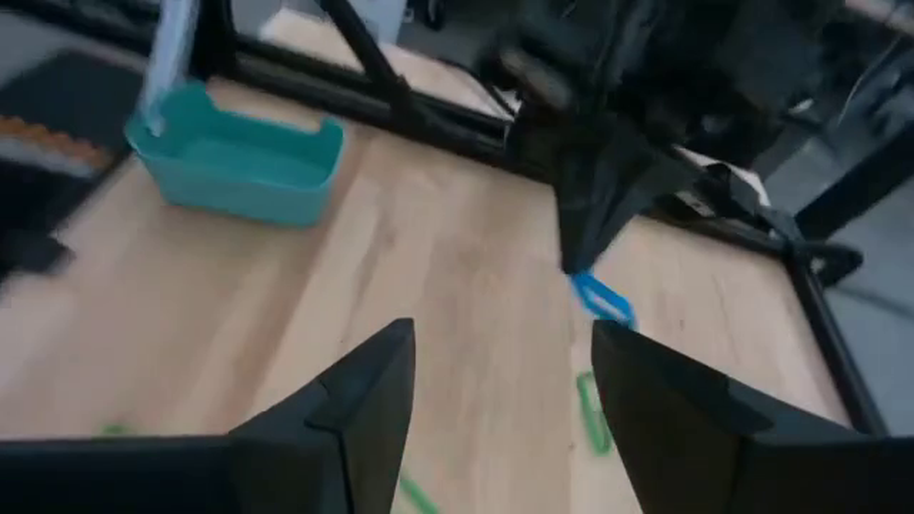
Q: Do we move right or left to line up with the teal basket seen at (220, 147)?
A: Going by the photo, left.
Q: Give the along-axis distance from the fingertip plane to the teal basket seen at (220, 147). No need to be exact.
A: 35 cm forward.
